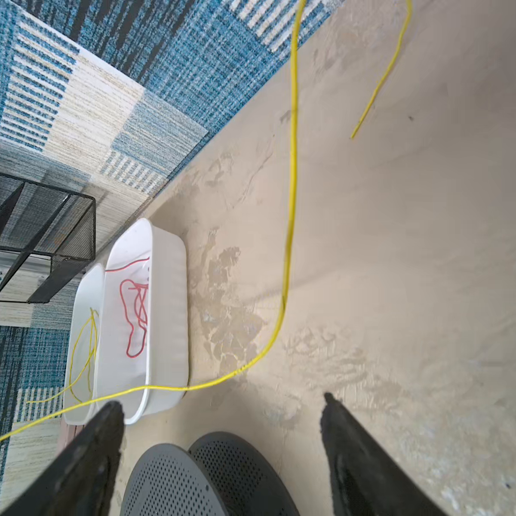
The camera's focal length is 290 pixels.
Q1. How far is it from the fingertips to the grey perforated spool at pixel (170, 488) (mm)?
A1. 209 mm

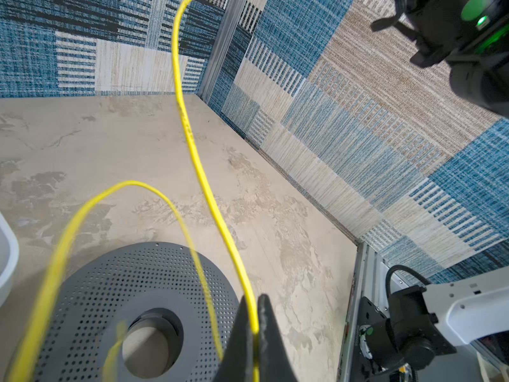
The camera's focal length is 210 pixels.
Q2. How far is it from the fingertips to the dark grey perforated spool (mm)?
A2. 201 mm

